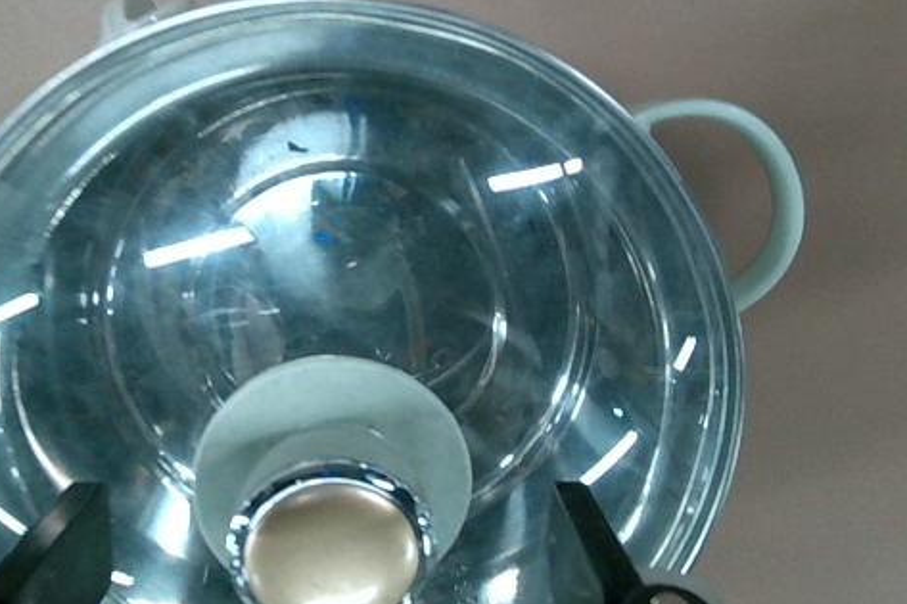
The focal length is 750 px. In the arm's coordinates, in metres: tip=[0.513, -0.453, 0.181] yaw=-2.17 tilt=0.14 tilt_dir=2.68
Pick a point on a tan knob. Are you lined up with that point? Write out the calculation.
Tan knob: pixel (328, 562)
Where the gripper would land: (331, 498)
Error right in the picture ≈ 0.000 m
Error up in the picture ≈ -0.010 m
Picture right, in the arm's axes = (cos(yaw), sin(yaw)) = (cos(-2.17), sin(-2.17)) = (-0.564, -0.826)
Picture up, in the arm's axes = (-sin(yaw), cos(yaw)) = (0.826, -0.564)
Move = error right × picture right + error up × picture up = 0.000 × (-0.564, -0.826) + (-0.010) × (0.826, -0.564) = (-0.008, 0.006) m
Target = tip + move = (0.513, -0.453) + (-0.008, 0.006) = (0.505, -0.447) m
Distance to move = √((-0.008)² + 0.006²) = 0.010 m
Lined up (within 0.02 m)? 0.010 < 0.02, so yes
